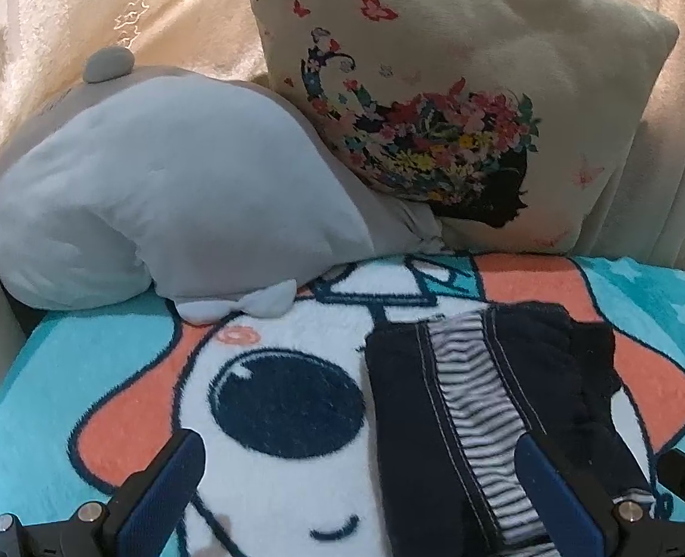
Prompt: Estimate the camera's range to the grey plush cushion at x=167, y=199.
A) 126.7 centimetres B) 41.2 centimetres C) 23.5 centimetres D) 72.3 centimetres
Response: C

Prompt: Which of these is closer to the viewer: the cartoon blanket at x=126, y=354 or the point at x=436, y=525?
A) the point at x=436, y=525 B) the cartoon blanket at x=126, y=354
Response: A

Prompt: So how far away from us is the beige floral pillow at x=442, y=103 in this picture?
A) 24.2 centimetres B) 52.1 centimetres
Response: A

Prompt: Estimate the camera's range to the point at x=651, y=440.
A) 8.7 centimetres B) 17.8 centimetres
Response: B

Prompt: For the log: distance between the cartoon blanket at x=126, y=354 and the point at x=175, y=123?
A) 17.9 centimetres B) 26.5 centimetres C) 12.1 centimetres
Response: A

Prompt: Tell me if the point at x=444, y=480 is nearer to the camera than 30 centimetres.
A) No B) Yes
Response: B

